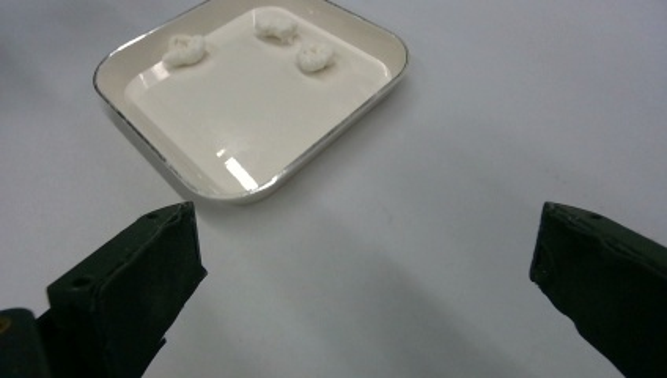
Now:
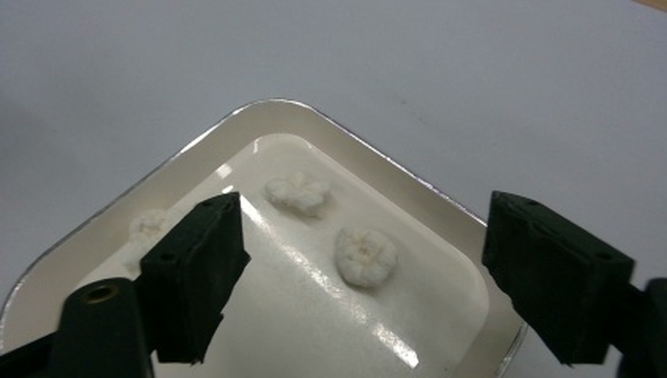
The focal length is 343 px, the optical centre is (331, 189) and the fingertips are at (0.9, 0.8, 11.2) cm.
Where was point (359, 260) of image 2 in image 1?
[309, 54]
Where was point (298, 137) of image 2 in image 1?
[282, 9]
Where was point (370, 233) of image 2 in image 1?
[319, 44]
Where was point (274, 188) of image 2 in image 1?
[261, 23]
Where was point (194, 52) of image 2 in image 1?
out of view
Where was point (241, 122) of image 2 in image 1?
out of view
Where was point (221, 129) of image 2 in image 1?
out of view
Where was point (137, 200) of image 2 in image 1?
[172, 28]
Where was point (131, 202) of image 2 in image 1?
[168, 29]
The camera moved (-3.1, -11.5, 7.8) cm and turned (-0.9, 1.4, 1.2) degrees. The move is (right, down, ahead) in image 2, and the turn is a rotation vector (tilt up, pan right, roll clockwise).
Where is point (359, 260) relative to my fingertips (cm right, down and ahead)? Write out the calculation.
Match in image 1: (309, 54)
Lens distortion: small
Without the rotation = (309, 54) rotated by (0.9, -1.4, -1.2) degrees = (297, 48)
Disparity in y = 48 - 260 = -212 px
Pixels from centre = 48 - 189 = -141 px
Depth = (focal length * move down - pixels from centre * move ahead) / disparity = (343 * (-11.5) - (-141) * 7.8) / (-212) = (-3944.5 - (-1099.8)) / (-212) = -2844.7 / (-212) = 13.4 cm
Right of the camera = (x - centre x) * depth / focal length = (359 - 331) * 13.4 / 343 = 1.1 cm
Down from the camera = (y - centre y) * depth / focal length = (260 - 189) * 13.4 / 343 = 2.8 cm
Offset = (right, down, depth) - fingertips = (1.1, 2.8, 13.4) - (0.9, 0.8, 11.2) = (0.2, 2.0, 2.2) cm
Between the fingers? no
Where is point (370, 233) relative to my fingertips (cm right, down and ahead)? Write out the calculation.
Match in image 1: (319, 44)
Lens distortion: small
Without the rotation = (319, 44) rotated by (0.9, -1.4, -1.2) degrees = (307, 38)
Disparity in y = 38 - 233 = -195 px
Pixels from centre = 38 - 189 = -151 px
Depth = (focal length * move down - pixels from centre * move ahead) / disparity = (343 * (-11.5) - (-151) * 7.8) / (-195) = (-3944.5 - (-1177.8)) / (-195) = -2766.7 / (-195) = 14.2 cm
Right of the camera = (x - centre x) * depth / focal length = (370 - 331) * 14.2 / 343 = 1.6 cm
Down from the camera = (y - centre y) * depth / focal length = (233 - 189) * 14.2 / 343 = 1.8 cm
Offset = (right, down, depth) - fingertips = (1.6, 1.8, 14.2) - (0.9, 0.8, 11.2) = (0.7, 1.0, 3.0) cm
Between the fingers? no
